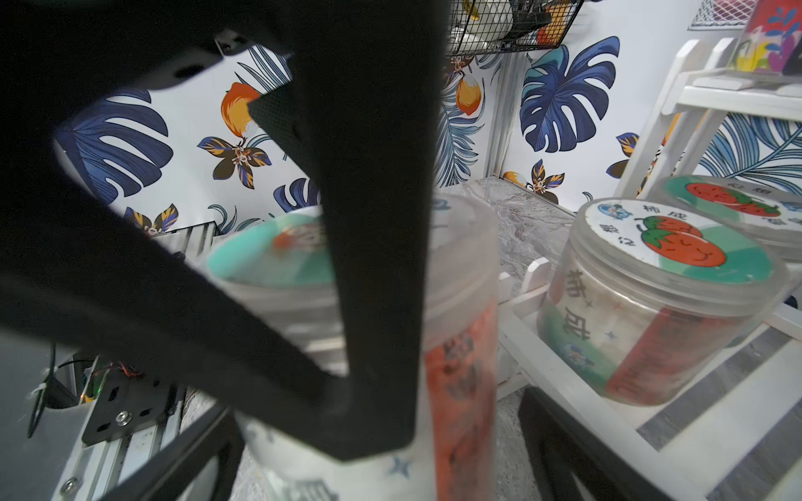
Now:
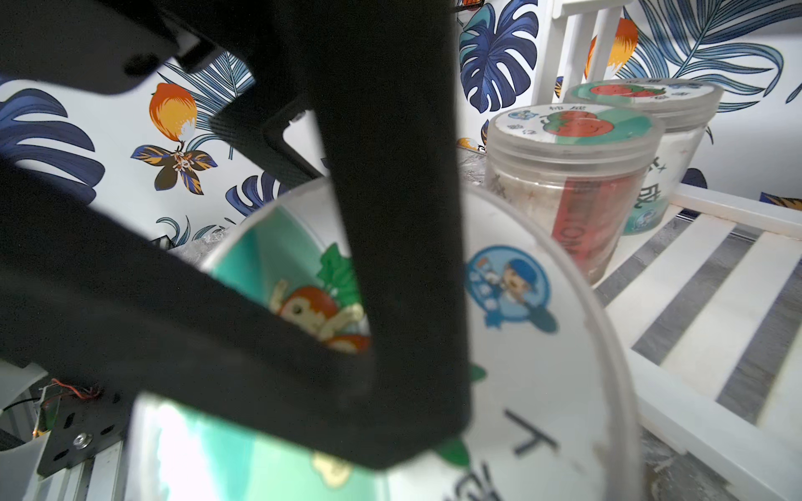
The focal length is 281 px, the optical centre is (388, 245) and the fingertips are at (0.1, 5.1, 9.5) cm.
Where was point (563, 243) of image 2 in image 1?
[643, 361]
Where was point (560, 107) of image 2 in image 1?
[656, 209]
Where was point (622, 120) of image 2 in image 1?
[734, 250]
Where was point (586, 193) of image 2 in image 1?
[683, 323]
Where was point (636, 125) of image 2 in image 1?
[754, 264]
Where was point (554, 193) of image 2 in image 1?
[646, 314]
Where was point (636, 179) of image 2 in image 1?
[743, 321]
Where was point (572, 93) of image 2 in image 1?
[665, 187]
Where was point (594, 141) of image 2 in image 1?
[705, 277]
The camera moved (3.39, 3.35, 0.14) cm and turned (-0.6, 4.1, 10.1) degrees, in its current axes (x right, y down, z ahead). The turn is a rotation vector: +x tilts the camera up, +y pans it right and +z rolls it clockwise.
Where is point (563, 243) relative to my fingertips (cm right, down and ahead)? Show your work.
Match in image 1: (643, 361)
Lens distortion: small, but non-square pixels can throw off triangulation
Depth ≈ 15.8 cm
Right of the camera = (x - centre x) · depth / focal length = (563 - 388) · 15.8 / 281 = 9.8 cm
Down from the camera = (y - centre y) · depth / focal length = (243 - 245) · 15.8 / 281 = -0.1 cm
From the fingertips = (right, down, depth) - fingertips = (9.8, -0.1, 15.8) - (0.1, 5.1, 9.5) = (9.7, -5.2, 6.3) cm
Between the fingers? no
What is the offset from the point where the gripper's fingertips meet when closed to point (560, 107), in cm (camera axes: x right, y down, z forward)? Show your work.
Match in image 1: (656, 209)
Lens distortion: small, but non-square pixels can throw off triangulation
Depth ≈ 18.3 cm
Right of the camera ≈ 11.3 cm
Down from the camera ≈ -8.4 cm
From the fingertips = (right, down, depth) - fingertips = (11.3, -8.4, 18.3) - (0.1, 5.1, 9.5) = (11.2, -13.5, 8.8) cm
Between the fingers? no
